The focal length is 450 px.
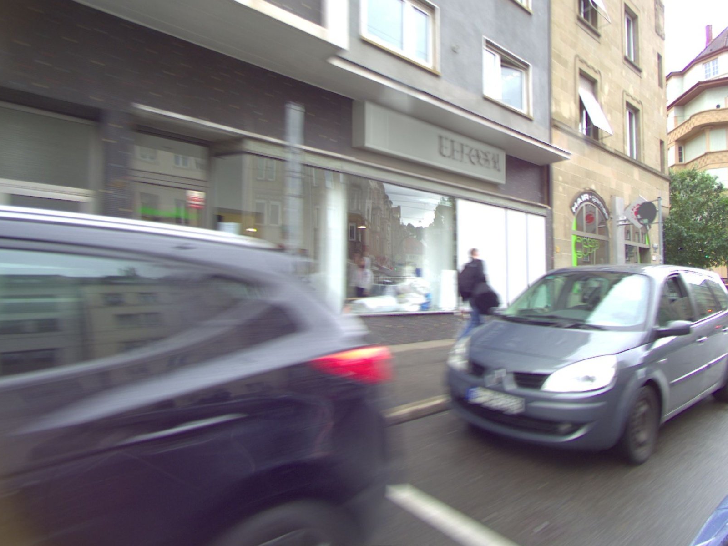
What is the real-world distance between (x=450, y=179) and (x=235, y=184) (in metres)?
4.28

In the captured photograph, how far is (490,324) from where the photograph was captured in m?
4.57

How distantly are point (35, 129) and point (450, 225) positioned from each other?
7160 millimetres

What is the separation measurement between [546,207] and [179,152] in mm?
8909

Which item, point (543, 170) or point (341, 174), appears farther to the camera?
point (543, 170)

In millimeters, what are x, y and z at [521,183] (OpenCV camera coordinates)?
(4071, -2220, 11438)

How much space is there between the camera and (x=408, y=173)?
862cm

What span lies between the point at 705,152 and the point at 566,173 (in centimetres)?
3609

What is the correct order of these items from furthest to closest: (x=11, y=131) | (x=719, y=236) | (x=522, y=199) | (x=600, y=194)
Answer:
(x=719, y=236) → (x=600, y=194) → (x=522, y=199) → (x=11, y=131)

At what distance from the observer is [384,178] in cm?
823

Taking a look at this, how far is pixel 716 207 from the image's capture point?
69.4ft

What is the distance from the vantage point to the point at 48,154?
19.0 feet

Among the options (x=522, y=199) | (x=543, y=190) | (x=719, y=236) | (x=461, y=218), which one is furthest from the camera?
(x=719, y=236)

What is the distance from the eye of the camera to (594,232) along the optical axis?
531 inches

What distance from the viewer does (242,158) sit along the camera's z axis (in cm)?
791

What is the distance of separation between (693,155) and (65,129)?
4932 cm

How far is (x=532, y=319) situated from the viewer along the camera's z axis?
4421 mm

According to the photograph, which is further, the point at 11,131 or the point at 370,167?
the point at 370,167

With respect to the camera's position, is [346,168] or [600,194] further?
[600,194]

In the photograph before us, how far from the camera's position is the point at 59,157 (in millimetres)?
5892

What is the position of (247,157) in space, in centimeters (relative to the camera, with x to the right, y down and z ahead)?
(-169, -163, 667)

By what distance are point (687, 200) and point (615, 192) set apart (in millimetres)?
9948

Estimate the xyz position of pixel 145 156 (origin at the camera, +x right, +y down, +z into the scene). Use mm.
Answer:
(-3687, -1897, 7791)
